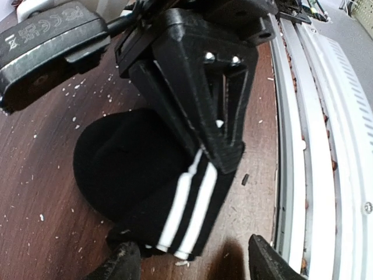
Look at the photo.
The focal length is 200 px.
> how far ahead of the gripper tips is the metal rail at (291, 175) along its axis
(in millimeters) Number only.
47
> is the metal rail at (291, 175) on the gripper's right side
Yes.
